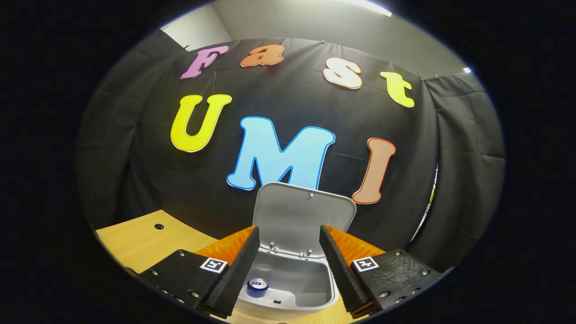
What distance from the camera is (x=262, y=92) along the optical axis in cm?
47.6

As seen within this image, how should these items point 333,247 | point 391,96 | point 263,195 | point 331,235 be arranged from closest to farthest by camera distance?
point 333,247 < point 331,235 < point 263,195 < point 391,96

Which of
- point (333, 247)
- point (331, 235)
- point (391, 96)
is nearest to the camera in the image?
point (333, 247)

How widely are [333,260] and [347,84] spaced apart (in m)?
0.642

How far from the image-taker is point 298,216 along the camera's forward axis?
0.790 ft

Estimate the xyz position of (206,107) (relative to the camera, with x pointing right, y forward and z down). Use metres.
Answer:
(-0.348, 0.474, -0.283)

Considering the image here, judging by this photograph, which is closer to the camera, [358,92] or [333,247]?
[333,247]

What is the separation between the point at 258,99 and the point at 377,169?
0.542 meters

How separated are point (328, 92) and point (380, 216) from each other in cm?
61.5

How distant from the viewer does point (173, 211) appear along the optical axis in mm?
519

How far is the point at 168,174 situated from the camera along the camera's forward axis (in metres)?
0.491

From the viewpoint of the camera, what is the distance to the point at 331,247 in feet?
0.320

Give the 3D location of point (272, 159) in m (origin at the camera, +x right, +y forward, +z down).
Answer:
(-0.056, 0.464, -0.028)

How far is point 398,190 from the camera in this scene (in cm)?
47.1

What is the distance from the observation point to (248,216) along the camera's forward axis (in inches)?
19.56

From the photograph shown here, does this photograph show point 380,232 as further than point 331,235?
Yes

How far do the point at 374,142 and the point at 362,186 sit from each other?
193 millimetres

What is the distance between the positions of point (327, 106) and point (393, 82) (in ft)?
1.499

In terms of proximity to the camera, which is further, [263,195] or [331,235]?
[263,195]

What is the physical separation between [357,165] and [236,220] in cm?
52.0

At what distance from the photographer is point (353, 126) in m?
0.461

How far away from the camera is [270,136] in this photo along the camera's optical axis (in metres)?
0.467

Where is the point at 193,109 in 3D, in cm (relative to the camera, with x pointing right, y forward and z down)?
(-42.0, 47.3, -28.8)
